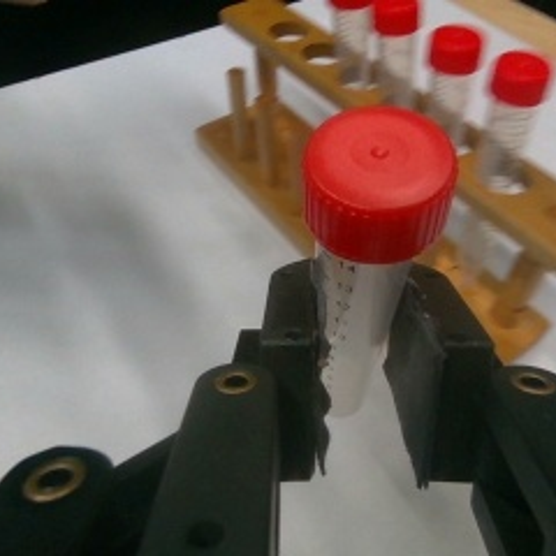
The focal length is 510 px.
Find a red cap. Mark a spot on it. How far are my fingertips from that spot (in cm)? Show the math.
Where the fingertips would meet: pixel (344, 306), depth ≈ 11.2 cm
Red cap: pixel (378, 158), depth ≈ 6.6 cm
Ahead = object depth − fingertip depth = 6.6 − 11.2 = -4.6 cm
Right of the fingertips ≈ 0.1 cm
Down from the fingertips ≈ -2.2 cm
Straight-line distance = √(ahead² + right² + down²) = √((-4.6)² + 0.1² + (-2.2)²) = 5.1 cm
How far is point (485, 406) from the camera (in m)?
0.073
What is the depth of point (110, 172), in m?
0.335
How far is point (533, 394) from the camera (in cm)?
6.7
